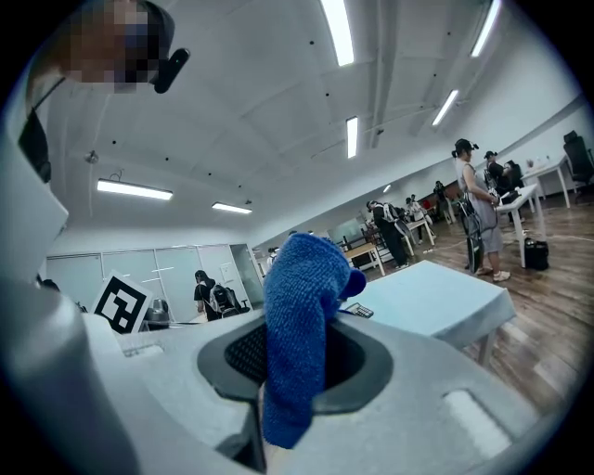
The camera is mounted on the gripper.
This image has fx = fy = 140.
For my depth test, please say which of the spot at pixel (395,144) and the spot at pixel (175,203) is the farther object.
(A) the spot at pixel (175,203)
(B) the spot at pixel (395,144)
(B)

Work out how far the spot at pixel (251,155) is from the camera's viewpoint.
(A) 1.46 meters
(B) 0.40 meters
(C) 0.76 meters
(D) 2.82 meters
(D)

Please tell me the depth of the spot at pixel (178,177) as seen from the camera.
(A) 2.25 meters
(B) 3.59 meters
(A)

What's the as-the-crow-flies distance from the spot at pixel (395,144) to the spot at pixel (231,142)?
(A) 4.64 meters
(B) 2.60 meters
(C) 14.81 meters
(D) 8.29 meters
(A)

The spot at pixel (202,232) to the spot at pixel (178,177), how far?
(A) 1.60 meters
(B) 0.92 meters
(A)

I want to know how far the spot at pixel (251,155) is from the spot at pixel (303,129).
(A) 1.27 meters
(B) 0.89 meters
(A)

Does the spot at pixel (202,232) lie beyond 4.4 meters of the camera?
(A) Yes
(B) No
(B)

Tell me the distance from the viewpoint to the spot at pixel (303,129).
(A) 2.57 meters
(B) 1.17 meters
(A)

